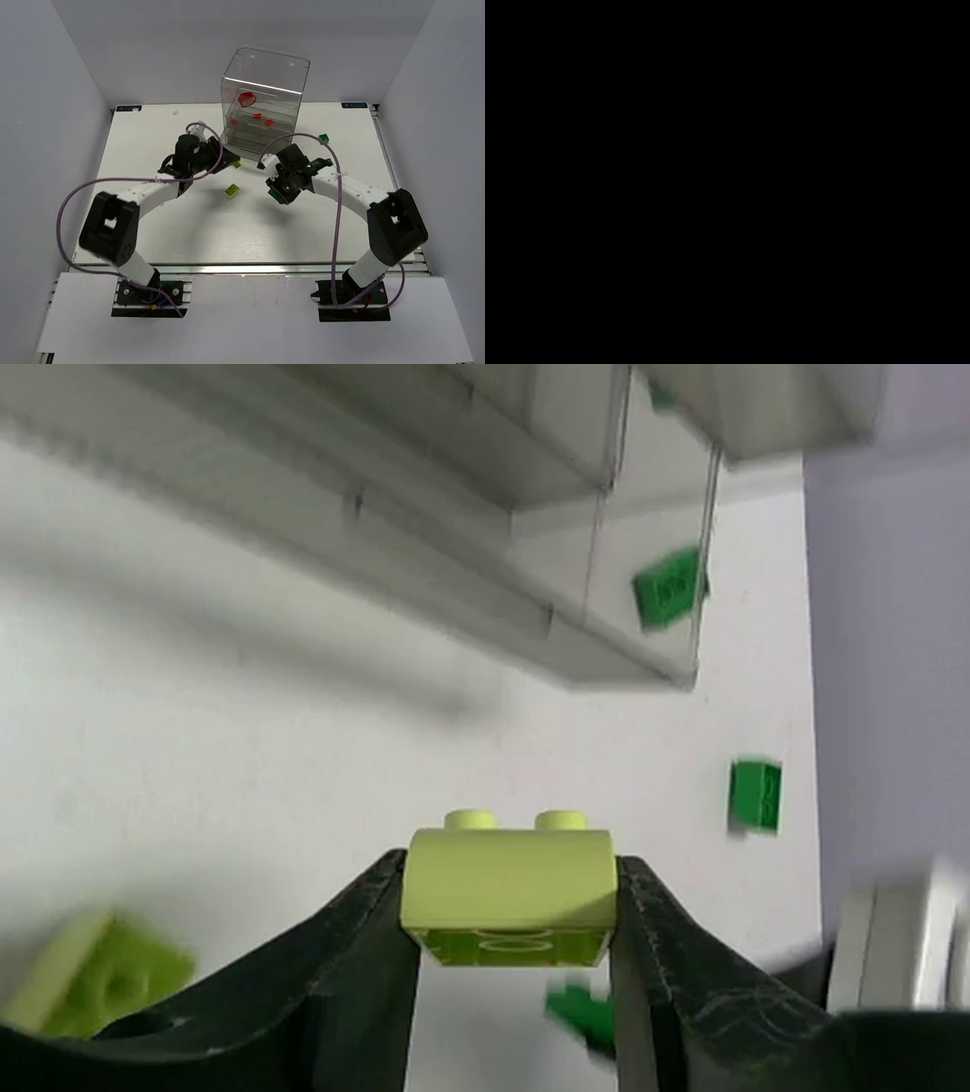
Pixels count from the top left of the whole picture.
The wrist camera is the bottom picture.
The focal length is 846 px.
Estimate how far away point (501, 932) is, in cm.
12.8
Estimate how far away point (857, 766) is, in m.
0.73
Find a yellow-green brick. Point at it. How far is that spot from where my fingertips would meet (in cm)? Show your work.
Where the fingertips would meet: at (516, 872), depth: about 14.9 cm
Yellow-green brick: at (513, 882), depth: about 12.7 cm
Forward = object depth - fingertip depth = 12.7 - 14.9 = -2.2 cm
Right of the fingertips: about 0.0 cm
Down from the fingertips: about -0.1 cm
Total distance = sqrt(forward^2 + right^2 + down^2) = sqrt((-2.2)^2 + 0.0^2 + (-0.1)^2) = 2.2 cm
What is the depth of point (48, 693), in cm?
22.1
